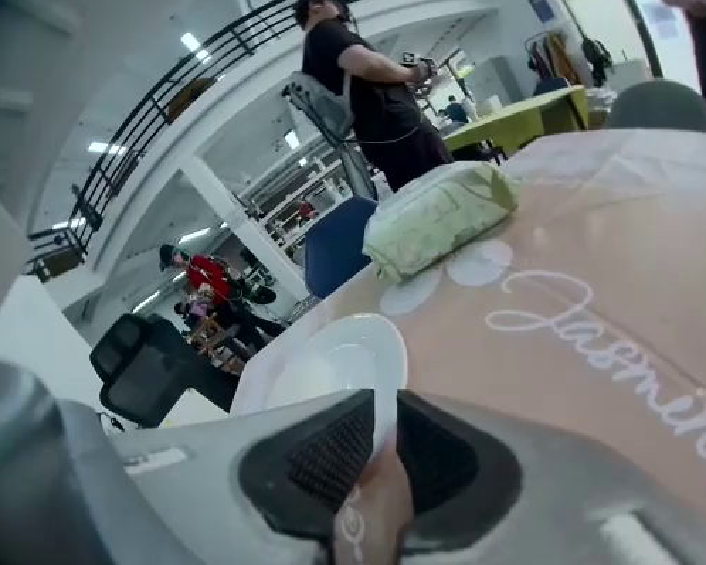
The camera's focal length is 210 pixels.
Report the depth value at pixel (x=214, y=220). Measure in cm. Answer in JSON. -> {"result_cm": 392.3}
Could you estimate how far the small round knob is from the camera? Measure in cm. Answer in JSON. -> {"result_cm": null}
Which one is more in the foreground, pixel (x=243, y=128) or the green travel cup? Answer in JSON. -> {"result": null}
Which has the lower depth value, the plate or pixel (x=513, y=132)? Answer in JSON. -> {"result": "plate"}
